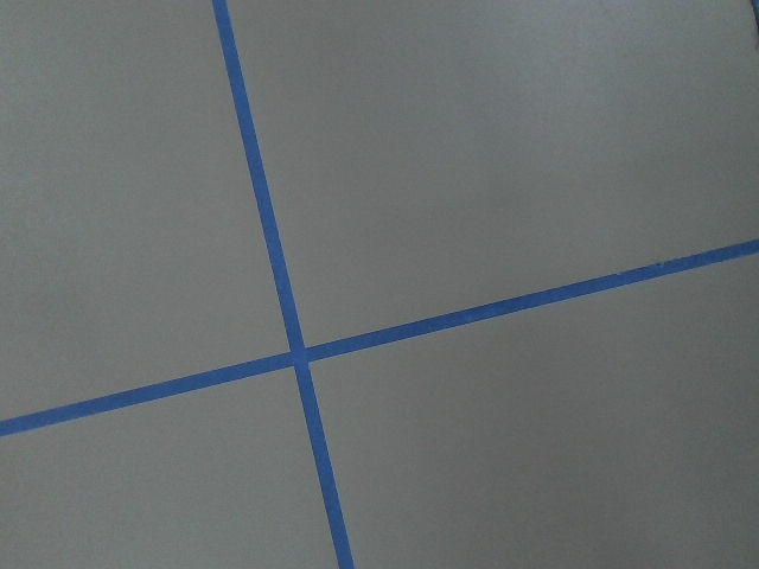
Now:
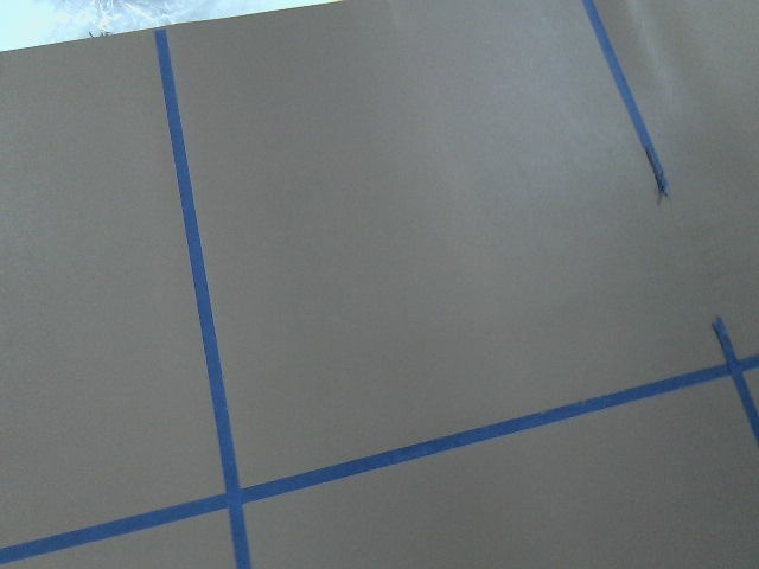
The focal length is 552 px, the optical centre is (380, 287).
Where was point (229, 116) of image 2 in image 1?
out of view
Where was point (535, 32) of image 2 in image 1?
out of view
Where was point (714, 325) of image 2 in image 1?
out of view
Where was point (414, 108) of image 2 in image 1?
out of view
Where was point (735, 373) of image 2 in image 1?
out of view
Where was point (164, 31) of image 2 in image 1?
out of view
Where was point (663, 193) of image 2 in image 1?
out of view
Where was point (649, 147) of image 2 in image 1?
out of view
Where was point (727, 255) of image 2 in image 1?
out of view
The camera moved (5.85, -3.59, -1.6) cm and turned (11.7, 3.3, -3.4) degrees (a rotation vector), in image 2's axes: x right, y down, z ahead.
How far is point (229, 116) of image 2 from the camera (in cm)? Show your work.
Match in image 1: out of view, so can't triangulate
Depth ≈ 46.0 cm
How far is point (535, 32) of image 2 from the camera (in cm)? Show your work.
Match in image 1: out of view, so can't triangulate
Depth ≈ 52.7 cm
